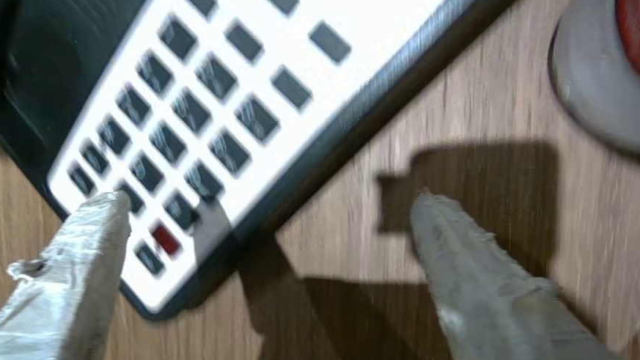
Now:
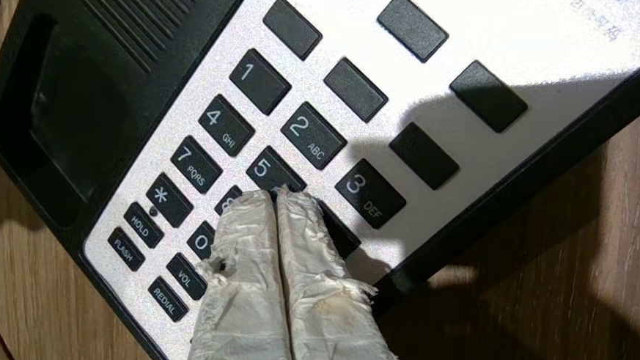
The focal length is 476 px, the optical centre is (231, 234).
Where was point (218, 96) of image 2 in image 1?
[149, 50]
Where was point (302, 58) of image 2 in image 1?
[207, 18]
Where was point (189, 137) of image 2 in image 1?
[128, 83]
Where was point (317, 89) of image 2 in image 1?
[218, 41]
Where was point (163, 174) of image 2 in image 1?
[109, 115]
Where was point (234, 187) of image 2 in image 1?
[162, 121]
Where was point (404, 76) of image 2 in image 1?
[275, 31]
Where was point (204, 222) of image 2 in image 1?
[140, 151]
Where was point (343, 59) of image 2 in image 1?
[235, 18]
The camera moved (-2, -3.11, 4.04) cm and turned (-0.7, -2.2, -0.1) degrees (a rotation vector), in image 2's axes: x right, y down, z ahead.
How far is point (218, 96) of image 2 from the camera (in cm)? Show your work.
In image 1: (149, 50)
Lens distortion: small
Corrected for the turn = (149, 50) rotated by (0.7, 2.2, 0.1) degrees = (168, 44)
Disparity in y = 44 - 96 = -52 px
Pixels from centre = 44 - 234 = -190 px
Depth = (focal length * move down - pixels from centre * move ahead) / disparity = (476 * (-3.11) - (-190) * 4.04) / (-52) = (-1480.36 - (-767.6)) / (-52) = -712.76 / (-52) = 13.7 cm
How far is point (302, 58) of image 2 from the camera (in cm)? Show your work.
In image 1: (207, 18)
Lens distortion: small
Corrected for the turn = (207, 18) rotated by (0.7, 2.2, 0.1) degrees = (226, 11)
Disparity in x = 226 - 302 = -76 px
Pixels from centre = 226 - 231 = -5 px
Depth = (focal length * move right - pixels from centre * move ahead) / disparity = (476 * (-2) - (-5) * 4.04) / (-76) = (-952 - (-20.2)) / (-76) = -931.8 / (-76) = 12.3 cm
